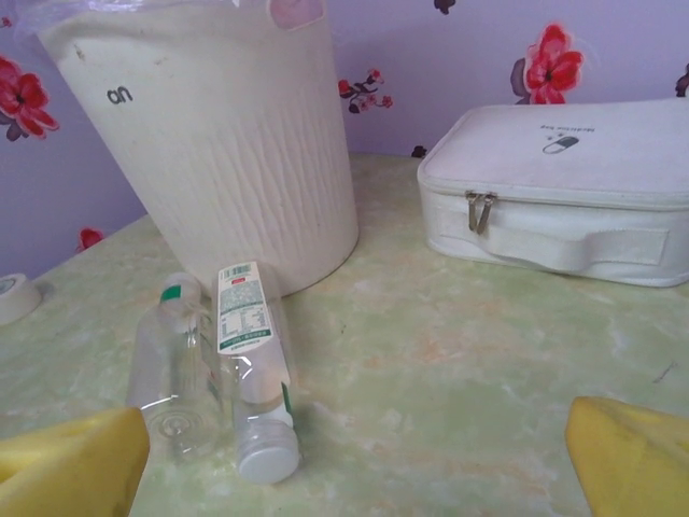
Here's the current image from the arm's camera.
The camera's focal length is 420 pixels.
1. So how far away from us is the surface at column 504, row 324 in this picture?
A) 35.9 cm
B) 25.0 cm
A
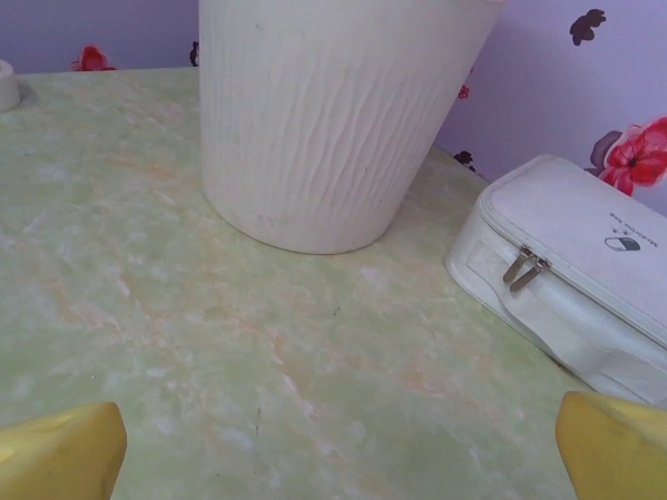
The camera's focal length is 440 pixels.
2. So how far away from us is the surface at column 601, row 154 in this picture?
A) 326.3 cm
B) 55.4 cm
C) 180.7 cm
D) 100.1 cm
B
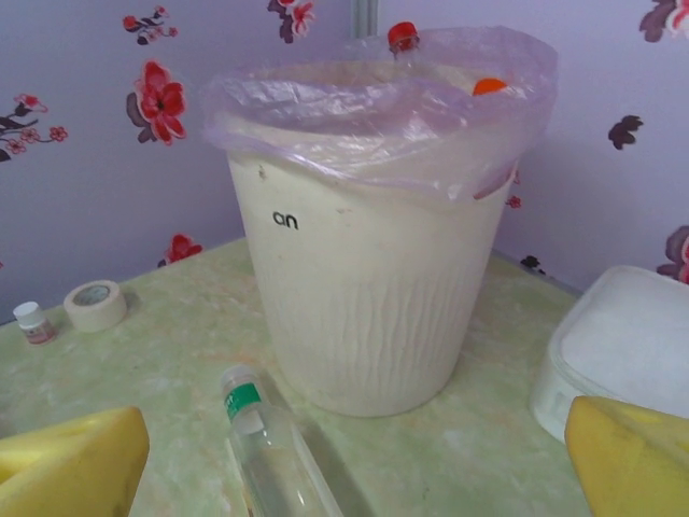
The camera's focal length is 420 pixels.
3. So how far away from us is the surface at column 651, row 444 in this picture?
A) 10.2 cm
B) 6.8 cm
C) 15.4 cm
B
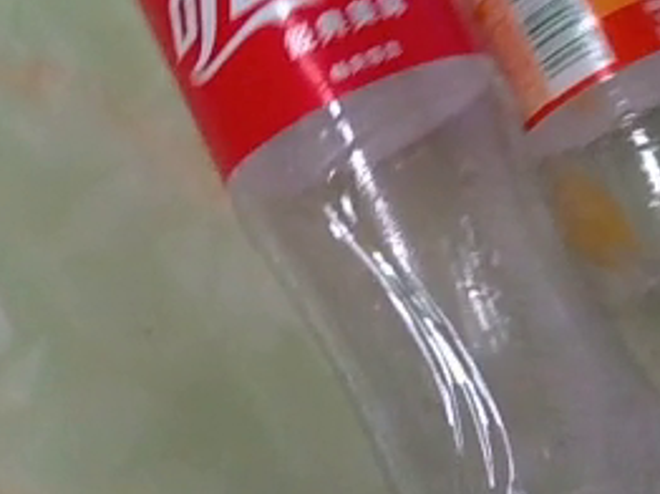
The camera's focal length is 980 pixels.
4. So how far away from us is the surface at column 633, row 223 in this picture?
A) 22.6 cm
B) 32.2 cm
A
